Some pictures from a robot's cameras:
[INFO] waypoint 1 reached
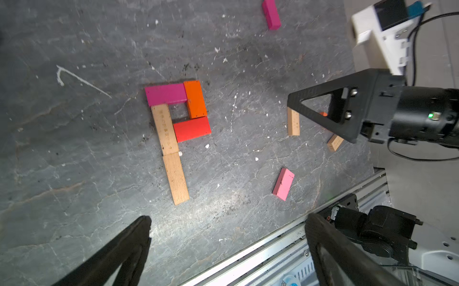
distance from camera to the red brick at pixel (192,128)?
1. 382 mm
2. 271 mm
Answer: 2. 271 mm
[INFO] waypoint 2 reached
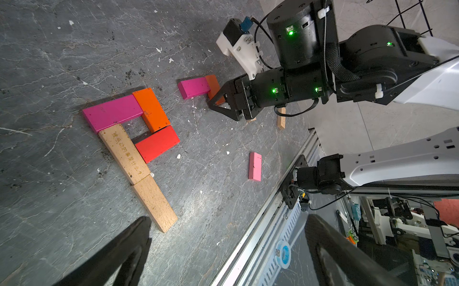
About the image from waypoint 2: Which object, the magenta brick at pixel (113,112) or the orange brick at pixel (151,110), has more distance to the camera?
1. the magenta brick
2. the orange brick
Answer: 2. the orange brick
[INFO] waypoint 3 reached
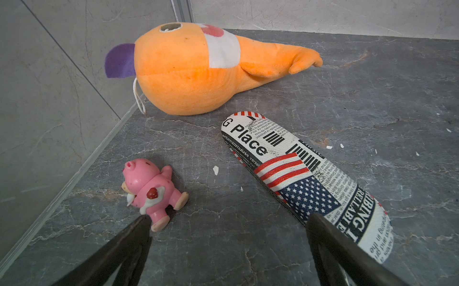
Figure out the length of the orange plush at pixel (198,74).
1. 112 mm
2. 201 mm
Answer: 2. 201 mm
